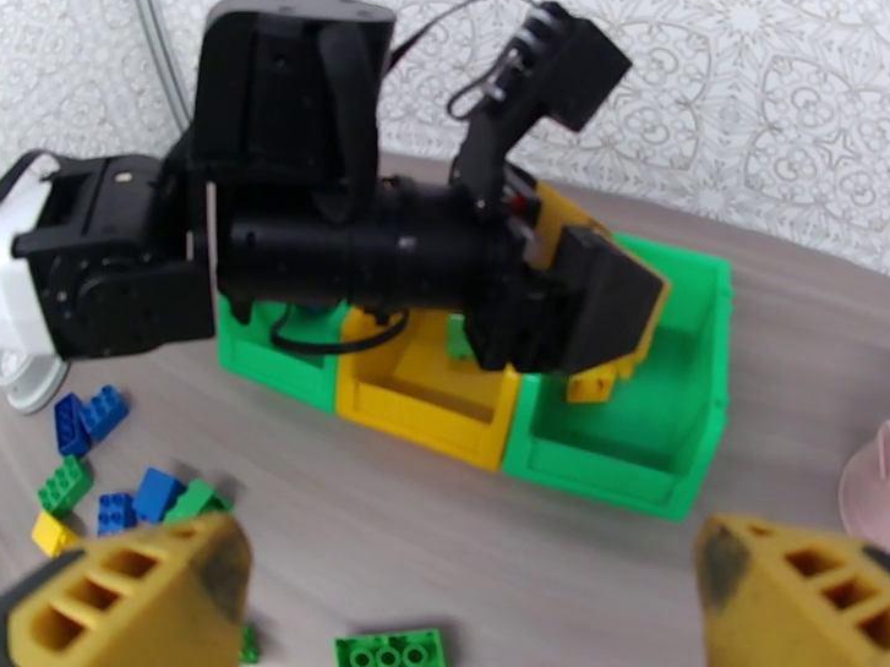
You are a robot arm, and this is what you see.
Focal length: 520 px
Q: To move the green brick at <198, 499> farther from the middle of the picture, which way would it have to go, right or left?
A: Left.
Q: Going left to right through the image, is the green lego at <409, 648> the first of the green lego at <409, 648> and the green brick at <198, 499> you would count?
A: No.
